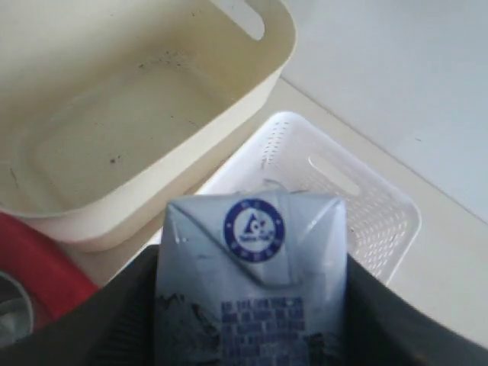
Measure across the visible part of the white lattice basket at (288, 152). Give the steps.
Real size ~ 14.9 cm
Opposite edges: (239, 149), (416, 234)
Size in pixels = sqrt((416 - 239)**2 + (234 - 149)**2) = 196 px
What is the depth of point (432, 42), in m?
0.304
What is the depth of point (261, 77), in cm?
35.2
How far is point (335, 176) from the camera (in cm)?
33.3
